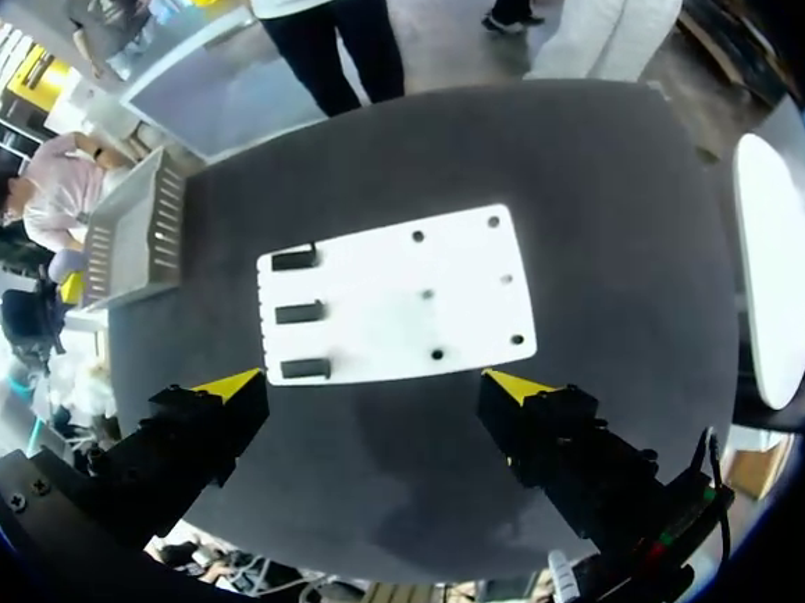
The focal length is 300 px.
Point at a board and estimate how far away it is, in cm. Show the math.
Position in the image: (403, 296)
Endpoints: (378, 228), (406, 377)
Apparent size = √((406 - 378)² + (377 - 228)²) = 152 px
Actual size ≈ 15.8 cm
Depth = focal length · actual size / apparent size = 300 · 15.8 / 152 = 31.2 cm
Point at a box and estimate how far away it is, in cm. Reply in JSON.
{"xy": [138, 234], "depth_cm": 44.1}
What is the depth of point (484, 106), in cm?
31.5
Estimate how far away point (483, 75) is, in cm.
109.3
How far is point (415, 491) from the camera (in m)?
0.26
